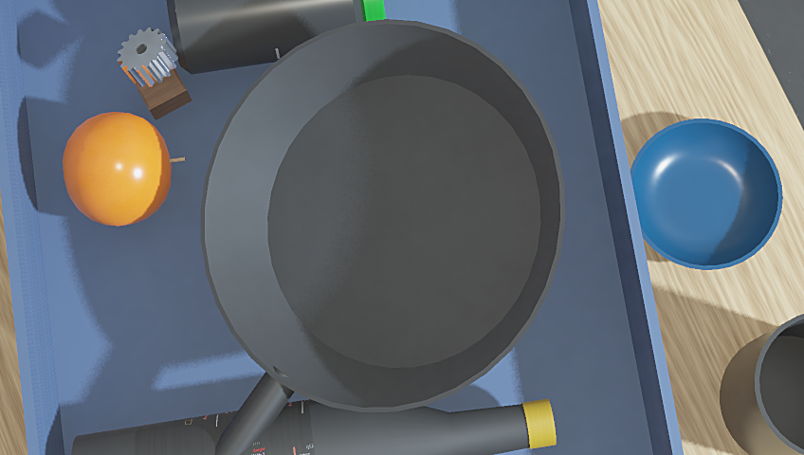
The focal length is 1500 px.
(1) please estimate depth for the gear at 147,57
[a] 46 cm
[b] 98 cm
Solution: [b] 98 cm
(2) Next, the distance between the bowl at 706,193 and the pan at 379,221.
[a] 39 cm
[b] 9 cm
[c] 24 cm
[d] 14 cm
Solution: [c] 24 cm
(3) Depth estimate for the cube at 165,95, please.
[a] 102 cm
[b] 156 cm
Solution: [a] 102 cm
(4) Does the pan at 379,221 fall at a range of less than 42 cm from the camera?
[a] No
[b] Yes
Solution: [a] No
